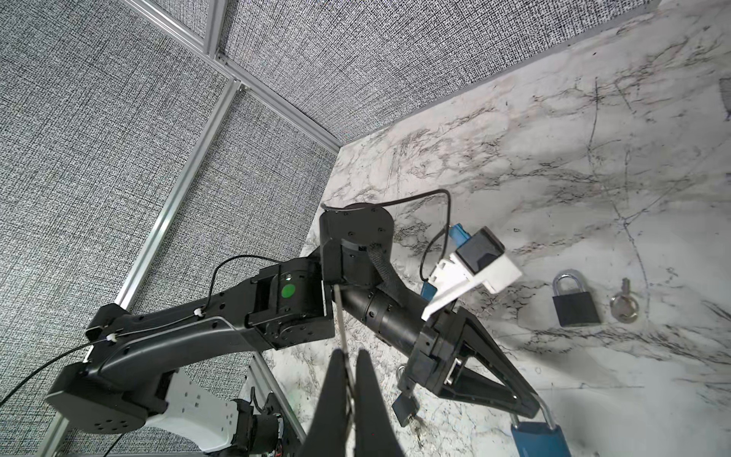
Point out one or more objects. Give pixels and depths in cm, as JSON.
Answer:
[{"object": "key", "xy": [340, 316], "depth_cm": 19.6}, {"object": "blue padlock", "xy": [540, 439], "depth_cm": 20.2}]

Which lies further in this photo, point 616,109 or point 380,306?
point 616,109

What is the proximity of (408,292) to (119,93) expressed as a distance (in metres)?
0.860

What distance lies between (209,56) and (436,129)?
0.685 m

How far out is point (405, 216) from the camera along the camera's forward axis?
52.3 centimetres

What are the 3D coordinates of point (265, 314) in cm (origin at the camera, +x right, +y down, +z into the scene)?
(-8.7, 8.8, 25.0)

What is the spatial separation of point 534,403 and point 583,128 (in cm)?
30.9

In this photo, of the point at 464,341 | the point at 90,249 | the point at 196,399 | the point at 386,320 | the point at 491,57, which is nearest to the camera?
the point at 464,341

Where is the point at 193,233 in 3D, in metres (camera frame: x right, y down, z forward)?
(-0.474, 0.039, 0.750)

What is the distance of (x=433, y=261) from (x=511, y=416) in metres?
0.224

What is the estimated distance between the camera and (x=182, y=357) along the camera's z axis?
0.269 m

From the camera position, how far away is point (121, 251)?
0.660 metres

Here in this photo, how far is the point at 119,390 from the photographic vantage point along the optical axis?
274 millimetres

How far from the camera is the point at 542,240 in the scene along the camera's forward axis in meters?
0.310

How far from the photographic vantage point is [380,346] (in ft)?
1.443

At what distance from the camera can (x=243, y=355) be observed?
0.823 m

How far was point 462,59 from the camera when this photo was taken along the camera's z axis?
0.515 meters
